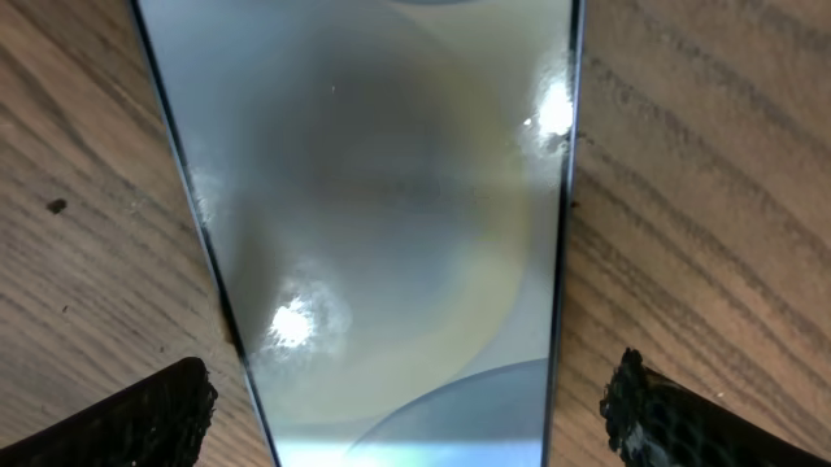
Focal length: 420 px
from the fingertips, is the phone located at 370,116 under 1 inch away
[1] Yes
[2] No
[2]
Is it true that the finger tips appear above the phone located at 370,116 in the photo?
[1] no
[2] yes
[1]
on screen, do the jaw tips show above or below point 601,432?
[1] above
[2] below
[1]
